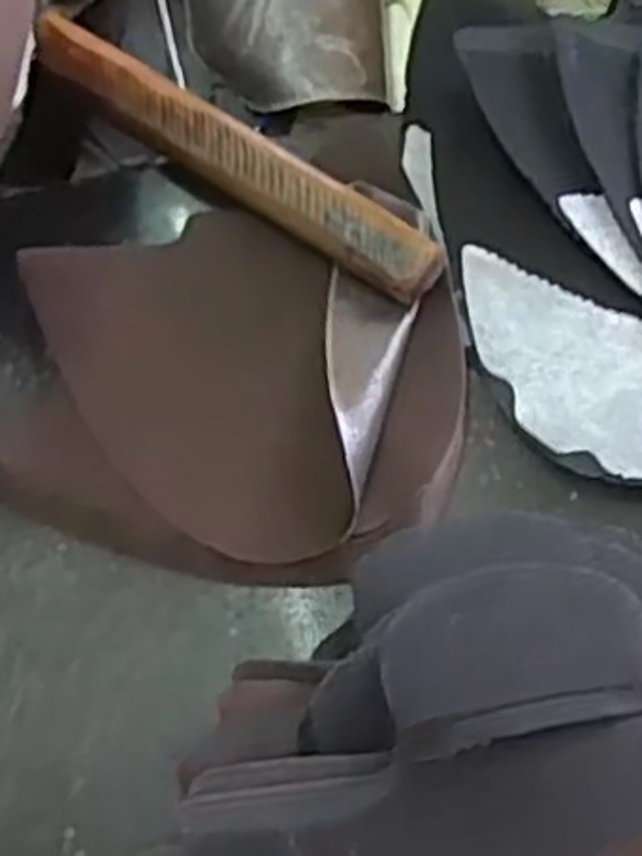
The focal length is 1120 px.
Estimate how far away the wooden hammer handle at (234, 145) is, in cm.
42.3
